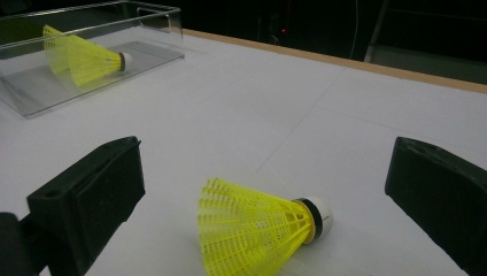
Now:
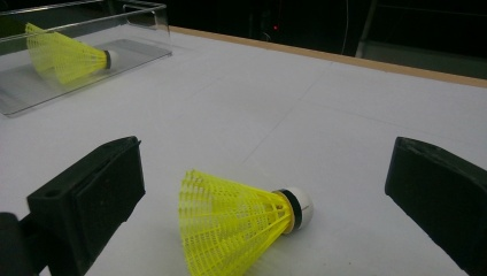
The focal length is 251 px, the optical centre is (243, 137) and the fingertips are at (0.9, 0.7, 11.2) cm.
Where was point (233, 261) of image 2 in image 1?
[252, 270]
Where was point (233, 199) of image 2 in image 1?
[253, 207]
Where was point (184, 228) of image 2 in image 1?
[203, 234]
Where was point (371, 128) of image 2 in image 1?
[386, 135]
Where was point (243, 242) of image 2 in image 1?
[262, 250]
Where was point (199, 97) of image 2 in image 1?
[212, 101]
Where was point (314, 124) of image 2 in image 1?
[329, 131]
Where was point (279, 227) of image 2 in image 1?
[300, 237]
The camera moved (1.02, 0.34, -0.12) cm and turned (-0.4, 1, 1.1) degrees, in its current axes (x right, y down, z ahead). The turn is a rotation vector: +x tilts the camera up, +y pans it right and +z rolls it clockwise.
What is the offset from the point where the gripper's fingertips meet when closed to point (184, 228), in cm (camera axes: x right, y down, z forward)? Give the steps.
Match in image 1: (203, 234)
Lens distortion: small
With the camera's turn undone = (203, 234) rotated by (0.4, -1, -1.1) degrees = (200, 233)
Parallax in x = 200 − 184 = 16 px
Pixels from centre = 200 − 243 = -43 px
Depth = (focal length × move right − pixels from centre × move ahead) ÷ parallax = (251 × 1.02 − (-43) × (-0.12)) ÷ 16 = (256.02 − 5.16) ÷ 16 = 250.86 ÷ 16 = 15.7 cm
Right of the camera = (x − centre x) × depth ÷ focal length = (184 − 243) × 15.7 ÷ 251 = -3.7 cm
Down from the camera = (y − centre y) × depth ÷ focal length = (228 − 137) × 15.7 ÷ 251 = 5.7 cm
From the fingertips = (right, down, depth) − fingertips = (-3.7, 5.7, 15.7) − (0.9, 0.7, 11.2) = (-4.6, 5.0, 4.5) cm
Between the fingers? no
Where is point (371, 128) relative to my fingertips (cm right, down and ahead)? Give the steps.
Match in image 1: (386, 135)
Lens distortion: small
With the camera's turn undone = (386, 135) rotated by (0.4, -1, -1.1) degrees = (380, 131)
Parallax in x = 380 − 371 = 9 px, too small to triangulate
Estimated depth ≈ 25.8 cm
Right of the camera ≈ 13.3 cm
Down from the camera ≈ -1.0 cm
From the fingertips = (right, down, depth) − fingertips = (13.3, -1.0, 25.8) − (0.9, 0.7, 11.2) = (12.4, -1.7, 14.6) cm
Between the fingers? no
